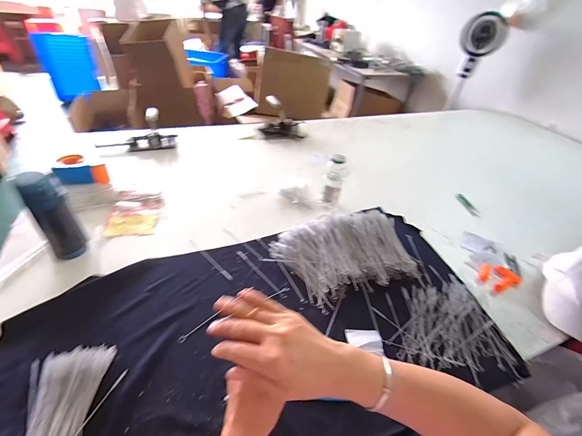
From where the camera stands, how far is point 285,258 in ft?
2.211

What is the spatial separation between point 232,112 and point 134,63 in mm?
630

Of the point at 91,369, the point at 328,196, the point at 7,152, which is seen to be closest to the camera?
the point at 91,369

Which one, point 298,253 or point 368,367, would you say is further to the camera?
point 298,253

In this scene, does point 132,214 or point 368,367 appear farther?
point 132,214

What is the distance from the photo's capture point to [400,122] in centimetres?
125.4

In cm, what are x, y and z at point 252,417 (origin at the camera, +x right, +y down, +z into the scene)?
(-4.3, 22.1, 31.2)

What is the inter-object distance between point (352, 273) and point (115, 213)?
61.3 centimetres

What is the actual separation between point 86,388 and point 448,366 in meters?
0.608

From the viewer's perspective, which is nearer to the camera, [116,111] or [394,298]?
[394,298]

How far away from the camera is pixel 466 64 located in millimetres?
1606

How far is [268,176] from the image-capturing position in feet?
3.028

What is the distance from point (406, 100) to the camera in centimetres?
242.3

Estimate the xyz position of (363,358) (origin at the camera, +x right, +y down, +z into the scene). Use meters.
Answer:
(0.079, 0.154, 0.308)

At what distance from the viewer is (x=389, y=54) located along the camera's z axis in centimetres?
217.2

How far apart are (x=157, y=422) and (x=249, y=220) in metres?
0.460

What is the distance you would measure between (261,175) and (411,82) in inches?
65.26

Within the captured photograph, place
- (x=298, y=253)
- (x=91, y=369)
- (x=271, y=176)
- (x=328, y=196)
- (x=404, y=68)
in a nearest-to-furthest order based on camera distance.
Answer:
(x=91, y=369), (x=298, y=253), (x=328, y=196), (x=271, y=176), (x=404, y=68)

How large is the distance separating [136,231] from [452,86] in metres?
2.034

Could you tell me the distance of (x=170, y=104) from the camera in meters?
1.894

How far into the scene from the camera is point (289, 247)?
68.7 centimetres

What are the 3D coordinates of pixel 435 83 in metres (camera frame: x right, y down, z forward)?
(1.024, -0.953, 1.988)

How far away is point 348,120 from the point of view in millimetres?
1329
